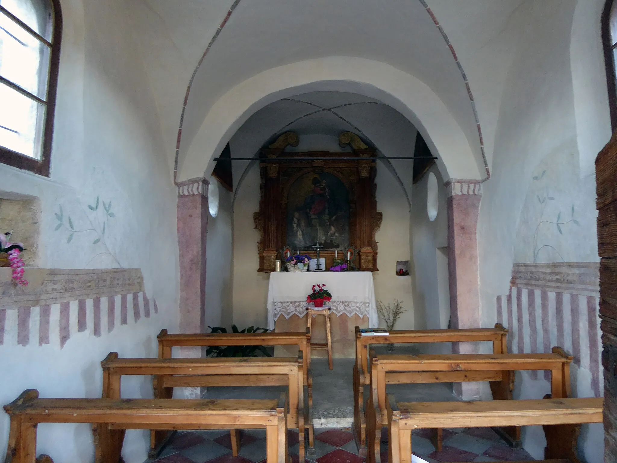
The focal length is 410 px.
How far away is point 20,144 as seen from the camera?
2383mm

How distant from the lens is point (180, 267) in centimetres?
464

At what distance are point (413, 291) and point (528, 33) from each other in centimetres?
527

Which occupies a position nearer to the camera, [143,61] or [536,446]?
[536,446]

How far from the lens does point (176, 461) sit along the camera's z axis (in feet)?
11.2

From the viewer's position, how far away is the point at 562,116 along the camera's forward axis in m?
3.09

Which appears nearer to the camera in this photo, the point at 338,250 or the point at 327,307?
the point at 327,307

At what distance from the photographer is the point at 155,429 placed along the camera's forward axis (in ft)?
9.13

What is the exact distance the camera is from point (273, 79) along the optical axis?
16.4ft

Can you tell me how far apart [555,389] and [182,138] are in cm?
414

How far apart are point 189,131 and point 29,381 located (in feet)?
10.2

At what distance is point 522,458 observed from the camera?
3.37m

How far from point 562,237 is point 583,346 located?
78cm

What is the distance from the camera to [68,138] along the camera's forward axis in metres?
2.71

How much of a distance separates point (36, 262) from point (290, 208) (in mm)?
6045

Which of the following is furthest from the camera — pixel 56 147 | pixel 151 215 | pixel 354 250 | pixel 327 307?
pixel 354 250

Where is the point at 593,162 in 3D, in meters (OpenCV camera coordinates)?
(1.94, -0.47, 2.80)

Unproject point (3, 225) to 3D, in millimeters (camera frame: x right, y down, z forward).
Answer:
(-1727, -37, 2330)

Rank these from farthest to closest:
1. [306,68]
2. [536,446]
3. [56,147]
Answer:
[306,68], [536,446], [56,147]

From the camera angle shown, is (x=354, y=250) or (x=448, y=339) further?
(x=354, y=250)

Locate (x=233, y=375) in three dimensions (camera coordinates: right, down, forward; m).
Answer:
(-0.71, 1.35, 3.86)

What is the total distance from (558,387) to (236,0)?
162 inches

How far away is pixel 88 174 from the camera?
2.89 m
